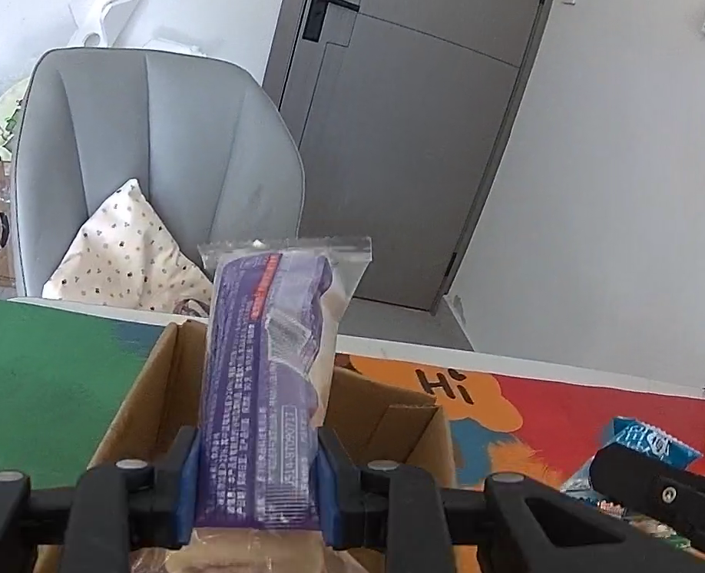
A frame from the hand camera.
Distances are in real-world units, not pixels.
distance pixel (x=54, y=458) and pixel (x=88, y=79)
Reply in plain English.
Straight line: 56.4 cm.
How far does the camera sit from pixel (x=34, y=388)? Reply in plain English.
Maybe 33.2 cm.
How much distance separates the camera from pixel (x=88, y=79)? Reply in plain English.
Its depth is about 66.9 cm.
